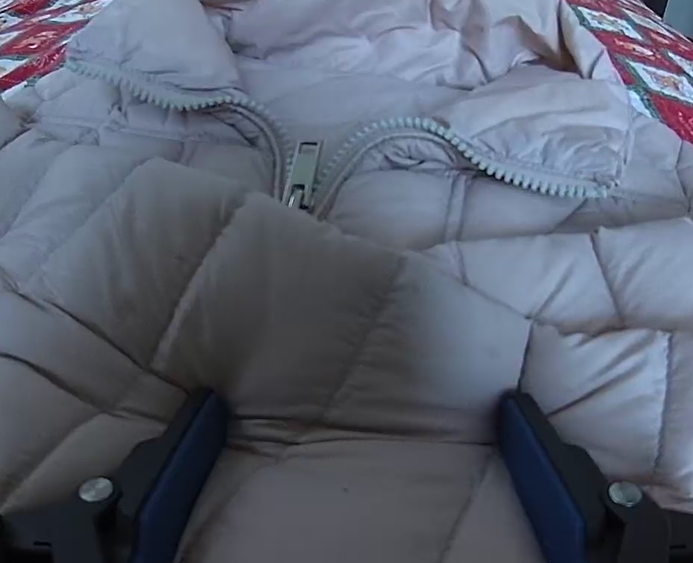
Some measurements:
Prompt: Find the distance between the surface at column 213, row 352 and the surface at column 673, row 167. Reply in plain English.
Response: I get 220 millimetres.

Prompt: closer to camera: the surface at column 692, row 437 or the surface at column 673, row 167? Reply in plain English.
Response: The nearer one is the surface at column 692, row 437.

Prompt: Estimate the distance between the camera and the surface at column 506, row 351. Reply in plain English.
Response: The depth is 108 millimetres.

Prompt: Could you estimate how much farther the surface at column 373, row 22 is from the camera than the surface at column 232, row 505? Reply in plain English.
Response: The surface at column 373, row 22 sits 136 millimetres further back.

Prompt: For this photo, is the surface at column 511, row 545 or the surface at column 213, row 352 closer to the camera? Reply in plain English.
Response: The surface at column 511, row 545 is the nearer one.

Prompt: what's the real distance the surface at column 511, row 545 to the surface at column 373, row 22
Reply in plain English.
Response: Best guess: 254 millimetres.

